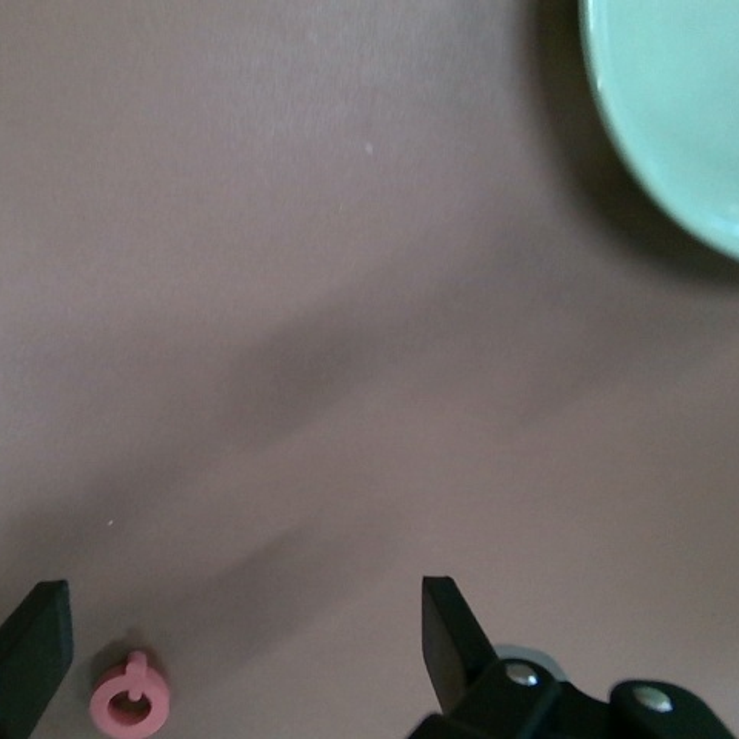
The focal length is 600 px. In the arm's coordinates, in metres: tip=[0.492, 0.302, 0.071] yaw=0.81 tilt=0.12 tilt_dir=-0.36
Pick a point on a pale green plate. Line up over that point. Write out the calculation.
Pale green plate: at (679, 68)
Going straight down, the gripper lands at: (247, 479)
Offset right in the image ~ 0.156 m
Offset up in the image ~ 0.152 m
Image right, in the arm's axes = (cos(yaw), sin(yaw)) = (cos(0.81), sin(0.81)) = (0.689, 0.724)
Image up, in the arm's axes = (-sin(yaw), cos(yaw)) = (-0.724, 0.689)
Move = offset right * image right + offset up * image up = 0.156 * (0.689, 0.724) + 0.152 * (-0.724, 0.689) = (-0.003, 0.218) m
Goal = tip + move = (0.492, 0.302) + (-0.003, 0.218) = (0.489, 0.520) m
Length of the move = sqrt((-0.003)**2 + 0.218**2) = 0.218 m
Lined up to begin with (within 0.02 m)? 0.218 >= 0.02, so no
